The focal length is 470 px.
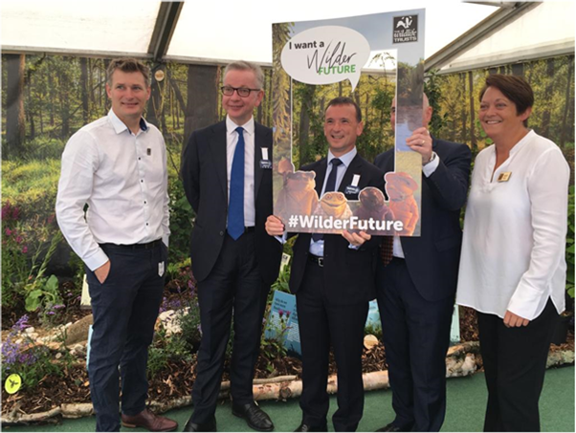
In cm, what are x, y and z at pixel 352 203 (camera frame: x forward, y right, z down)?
(251, 34, -7)

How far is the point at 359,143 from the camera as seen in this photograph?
2543mm

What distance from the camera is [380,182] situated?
2.51 m

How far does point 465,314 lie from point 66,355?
12.4ft

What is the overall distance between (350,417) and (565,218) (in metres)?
1.68

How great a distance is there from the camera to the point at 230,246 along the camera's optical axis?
2.98 meters

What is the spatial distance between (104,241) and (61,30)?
3269 mm

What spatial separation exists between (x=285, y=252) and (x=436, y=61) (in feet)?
9.47

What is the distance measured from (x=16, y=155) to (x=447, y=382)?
5.06 m

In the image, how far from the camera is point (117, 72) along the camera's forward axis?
2742 millimetres

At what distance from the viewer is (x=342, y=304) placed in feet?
8.91

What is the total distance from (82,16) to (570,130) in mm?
5118

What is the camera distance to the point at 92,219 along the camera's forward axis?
108 inches

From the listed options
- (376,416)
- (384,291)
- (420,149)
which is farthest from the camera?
(376,416)

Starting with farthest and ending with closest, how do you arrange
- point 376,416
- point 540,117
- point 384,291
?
point 540,117
point 376,416
point 384,291

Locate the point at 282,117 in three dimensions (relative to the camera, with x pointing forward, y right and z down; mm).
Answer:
(2580, -29, -546)

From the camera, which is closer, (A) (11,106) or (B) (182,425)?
(B) (182,425)

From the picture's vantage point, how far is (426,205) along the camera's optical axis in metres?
2.63

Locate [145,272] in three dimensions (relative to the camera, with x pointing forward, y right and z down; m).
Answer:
(2.82, -0.85, 0.34)

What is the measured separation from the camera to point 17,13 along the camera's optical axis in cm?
454

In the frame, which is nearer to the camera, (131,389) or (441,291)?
(441,291)

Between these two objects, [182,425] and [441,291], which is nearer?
[441,291]

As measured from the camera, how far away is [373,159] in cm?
252
